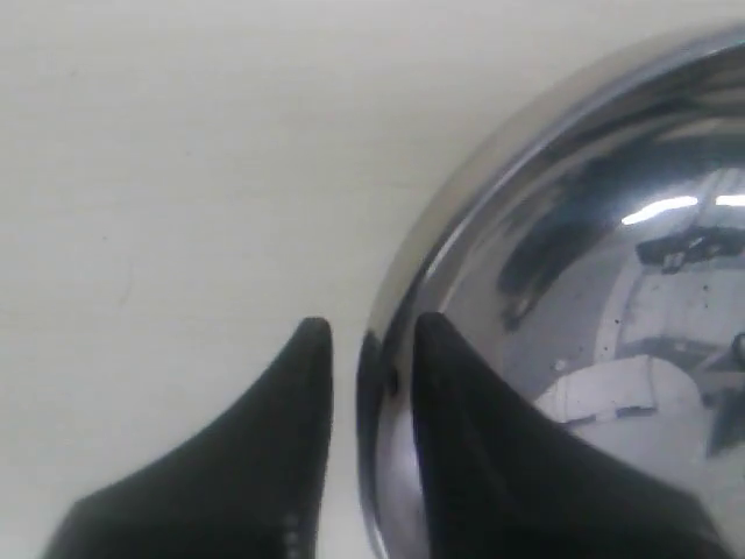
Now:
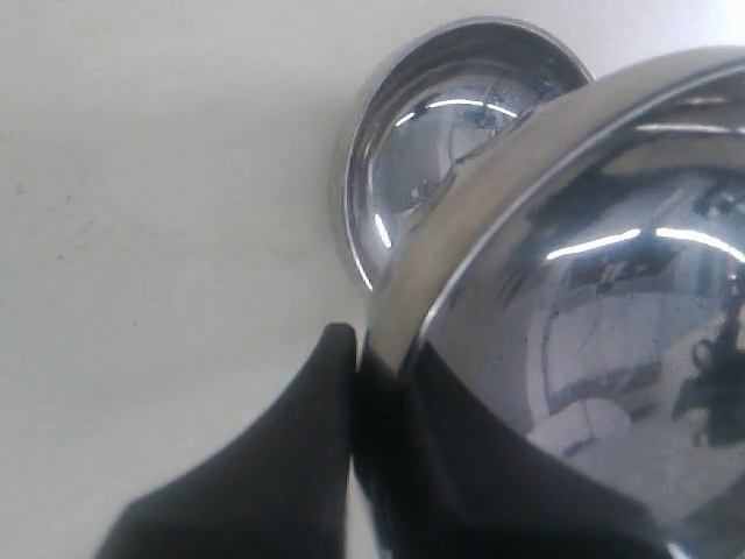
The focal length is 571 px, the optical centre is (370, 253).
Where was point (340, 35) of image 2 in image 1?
out of view
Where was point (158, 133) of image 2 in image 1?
out of view
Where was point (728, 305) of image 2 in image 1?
out of view
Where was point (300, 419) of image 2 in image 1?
on the gripper
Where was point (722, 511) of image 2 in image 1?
out of view
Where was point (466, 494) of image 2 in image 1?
on the gripper
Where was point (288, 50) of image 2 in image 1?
out of view
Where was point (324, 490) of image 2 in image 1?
on the gripper
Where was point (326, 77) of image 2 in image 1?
out of view
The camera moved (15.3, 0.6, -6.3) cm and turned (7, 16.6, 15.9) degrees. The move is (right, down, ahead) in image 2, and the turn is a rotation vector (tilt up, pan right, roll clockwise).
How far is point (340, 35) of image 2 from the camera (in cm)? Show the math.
Match in image 1: out of view, so can't triangulate
Depth ≈ 27.5 cm
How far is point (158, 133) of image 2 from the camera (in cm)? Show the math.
Match in image 1: out of view, so can't triangulate
Depth ≈ 24.8 cm
